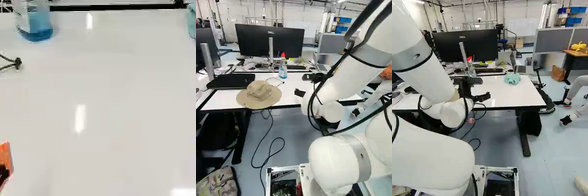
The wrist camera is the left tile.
| the spot at pixel [90, 9] camera depth (metres) | 0.669 |
| foreground pick, the spot at pixel [70, 37] vs the spot at pixel [74, 66] | spot at pixel [74, 66] |
| the spot at pixel [80, 45] depth value (metres) | 0.497 |
| depth reading for the spot at pixel [50, 23] (metres) | 0.495 |
| the spot at pixel [50, 23] → the spot at pixel [90, 9] length (metres) | 0.212 |
| d(the spot at pixel [70, 37], the spot at pixel [74, 66]) (metres) | 0.122 |
| the spot at pixel [82, 103] depth (from camera) (metres) | 0.352 |
